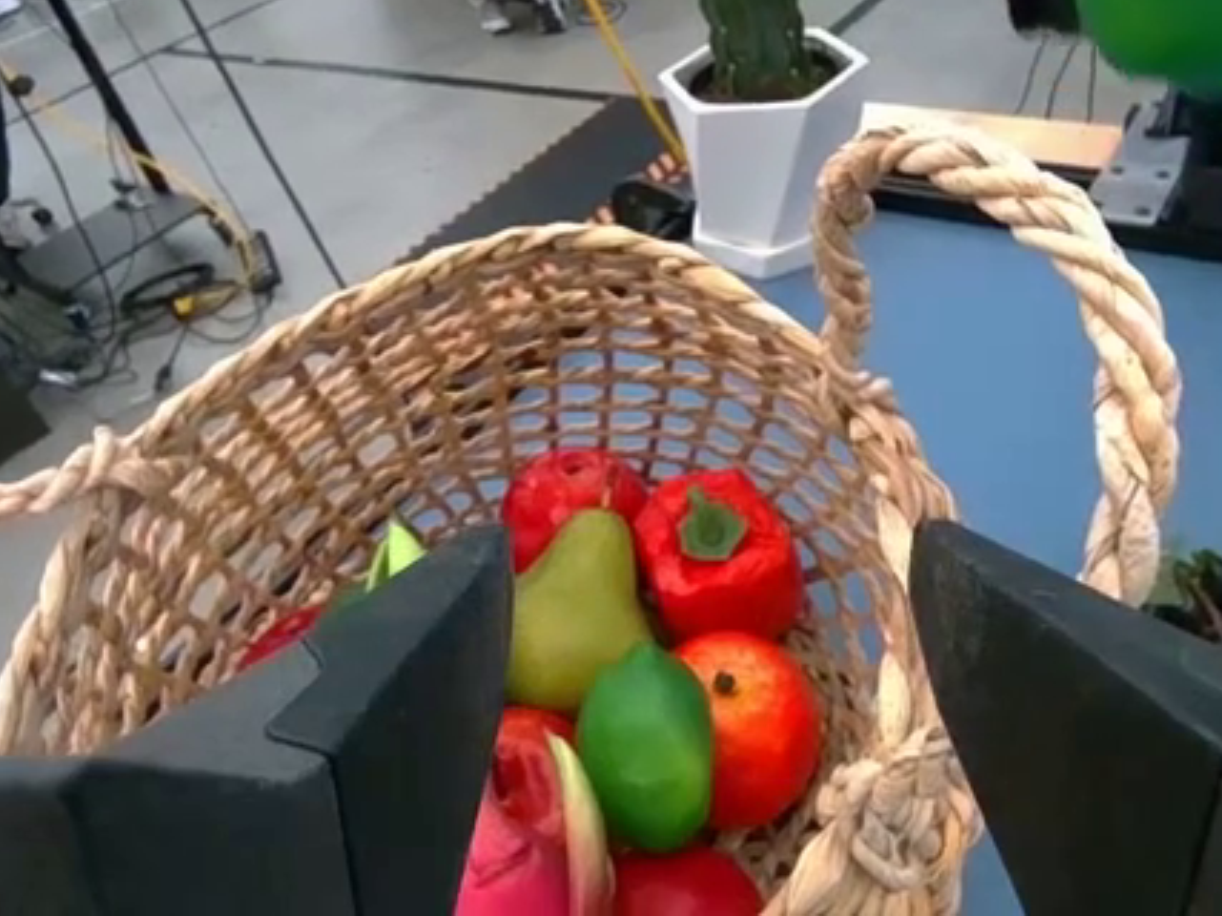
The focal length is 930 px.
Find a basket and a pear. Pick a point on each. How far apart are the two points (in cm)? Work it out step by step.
Basket: pixel (556, 333), depth: about 39.8 cm
Pear: pixel (576, 619), depth: about 38.3 cm
Gap across the image: about 12.0 cm
Depth gap = 39.8 - 38.3 = 1.5 cm
Distance = sqrt(gap across the image^2 + depth gap^2) = sqrt(12.0^2 + 1.5^2) = 12.1 cm
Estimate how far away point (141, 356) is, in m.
2.50
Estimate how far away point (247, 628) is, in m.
0.39
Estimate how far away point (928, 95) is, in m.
2.77
